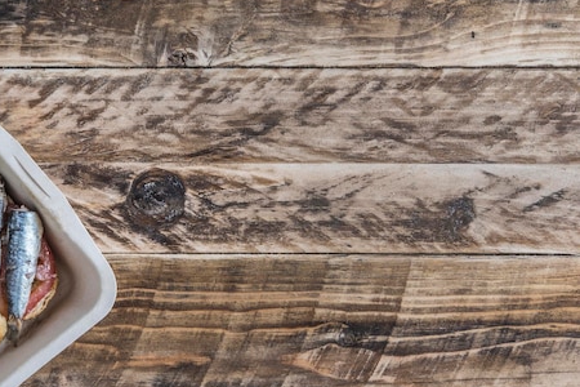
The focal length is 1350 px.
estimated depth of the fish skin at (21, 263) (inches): 36.6
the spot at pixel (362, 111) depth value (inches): 39.5
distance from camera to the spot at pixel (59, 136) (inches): 39.2
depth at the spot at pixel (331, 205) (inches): 39.6
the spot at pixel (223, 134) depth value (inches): 39.4
